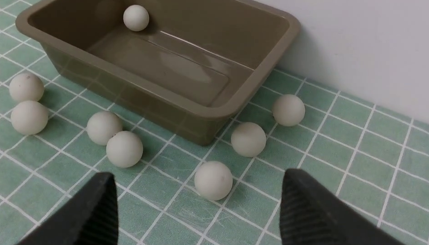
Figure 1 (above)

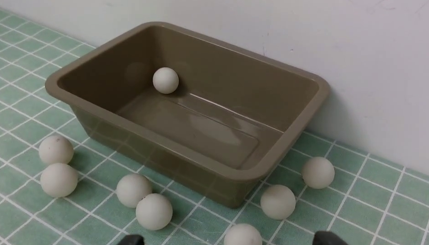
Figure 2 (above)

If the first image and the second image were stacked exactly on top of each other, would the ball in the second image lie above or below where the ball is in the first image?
Below.
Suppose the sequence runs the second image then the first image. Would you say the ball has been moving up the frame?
Yes.
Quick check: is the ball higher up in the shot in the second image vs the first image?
No.
